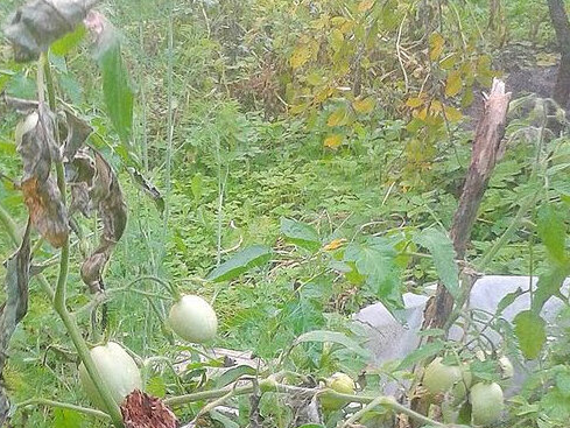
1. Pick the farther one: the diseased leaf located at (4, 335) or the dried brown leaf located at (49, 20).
The diseased leaf.
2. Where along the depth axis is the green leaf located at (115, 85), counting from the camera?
811 mm.
